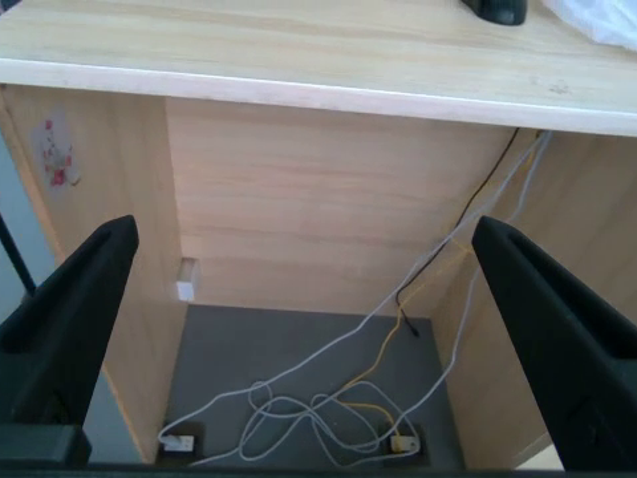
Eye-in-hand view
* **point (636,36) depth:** 43.0 cm
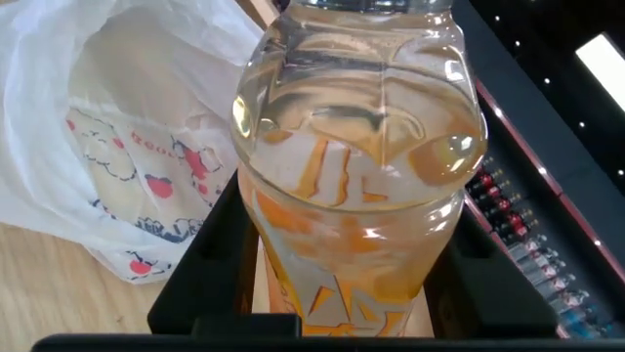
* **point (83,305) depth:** 20.2 cm
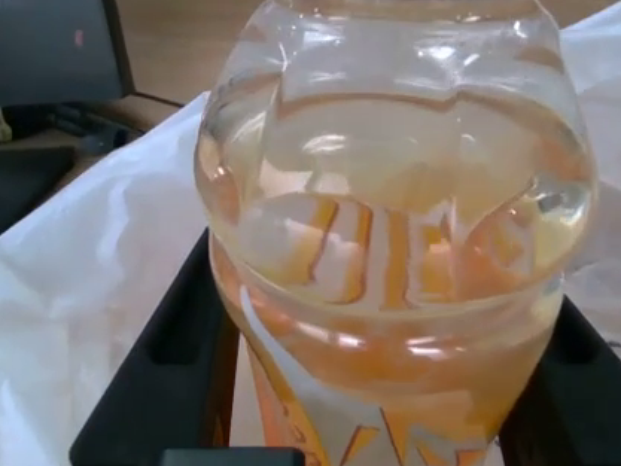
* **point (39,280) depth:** 12.5 cm
